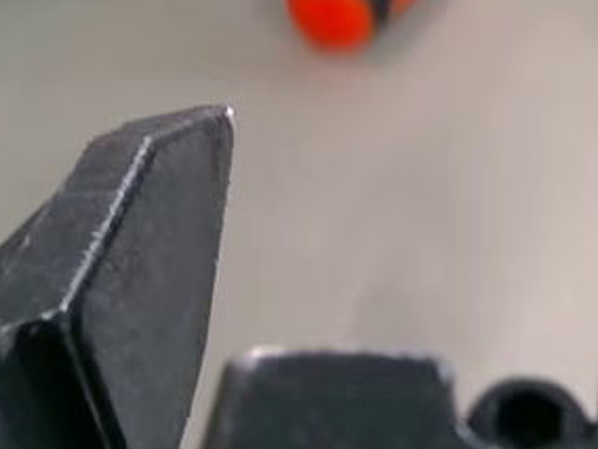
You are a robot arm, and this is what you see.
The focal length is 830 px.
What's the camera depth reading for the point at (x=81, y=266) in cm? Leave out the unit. 6.6
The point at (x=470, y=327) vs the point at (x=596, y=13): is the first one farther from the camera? no
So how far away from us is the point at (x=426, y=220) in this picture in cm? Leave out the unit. 17.9
